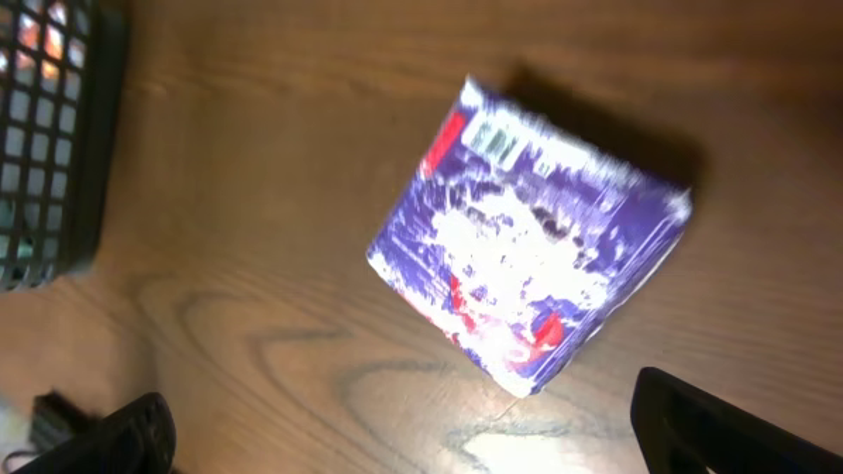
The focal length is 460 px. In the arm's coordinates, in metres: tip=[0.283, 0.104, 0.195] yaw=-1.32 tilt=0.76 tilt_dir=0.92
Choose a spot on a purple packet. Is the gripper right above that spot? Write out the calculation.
Purple packet: at (530, 232)
Going straight down, the gripper lands at: (540, 362)
Error right in the picture ~ 0.000 m
Error up in the picture ~ 0.062 m
Picture right, in the arm's axes = (cos(yaw), sin(yaw)) = (cos(-1.32), sin(-1.32)) = (0.248, -0.969)
Picture up, in the arm's axes = (-sin(yaw), cos(yaw)) = (0.969, 0.248)
Move = error right * picture right + error up * picture up = 0.000 * (0.248, -0.969) + 0.062 * (0.969, 0.248) = (0.060, 0.015) m
New position = tip + move = (0.283, 0.104) + (0.060, 0.015) = (0.343, 0.119) m
Length of the move = sqrt(0.060**2 + 0.015**2) = 0.062 m
Lined up (within 0.02 m)? 0.062 >= 0.02, so no
